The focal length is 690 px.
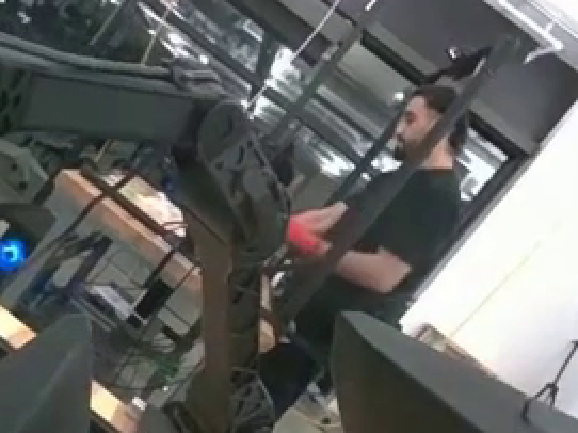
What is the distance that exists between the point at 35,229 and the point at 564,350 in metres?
3.978

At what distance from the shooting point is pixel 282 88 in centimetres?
492.6

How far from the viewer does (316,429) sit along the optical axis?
456.2 centimetres

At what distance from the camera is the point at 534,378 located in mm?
5204

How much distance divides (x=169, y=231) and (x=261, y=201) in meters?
1.675

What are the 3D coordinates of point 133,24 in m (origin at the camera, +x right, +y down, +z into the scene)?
(-1.081, -1.334, 4.691)

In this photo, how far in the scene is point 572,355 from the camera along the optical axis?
5167mm

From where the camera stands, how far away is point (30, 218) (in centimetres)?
255.1

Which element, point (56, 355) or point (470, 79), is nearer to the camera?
point (56, 355)

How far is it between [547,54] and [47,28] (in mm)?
3497

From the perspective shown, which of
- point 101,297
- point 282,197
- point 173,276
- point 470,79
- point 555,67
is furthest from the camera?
point 555,67

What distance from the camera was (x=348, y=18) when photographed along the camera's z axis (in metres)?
4.935

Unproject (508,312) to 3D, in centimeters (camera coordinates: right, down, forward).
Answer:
(149.4, 67.2, 517.7)

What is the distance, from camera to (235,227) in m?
0.491

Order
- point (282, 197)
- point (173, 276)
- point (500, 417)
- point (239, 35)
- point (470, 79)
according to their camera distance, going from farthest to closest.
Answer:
point (239, 35) → point (470, 79) → point (173, 276) → point (282, 197) → point (500, 417)

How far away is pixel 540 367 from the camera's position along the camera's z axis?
520.2 cm

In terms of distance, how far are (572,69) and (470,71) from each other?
3.460 metres

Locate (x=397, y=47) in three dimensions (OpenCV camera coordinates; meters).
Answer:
(0.724, -1.168, 5.018)

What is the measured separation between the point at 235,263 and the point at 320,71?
179.50 inches

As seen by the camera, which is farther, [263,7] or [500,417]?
[263,7]

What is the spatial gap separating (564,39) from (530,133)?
0.667 m

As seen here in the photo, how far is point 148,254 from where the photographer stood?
1.898 metres

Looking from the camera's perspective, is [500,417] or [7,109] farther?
[7,109]
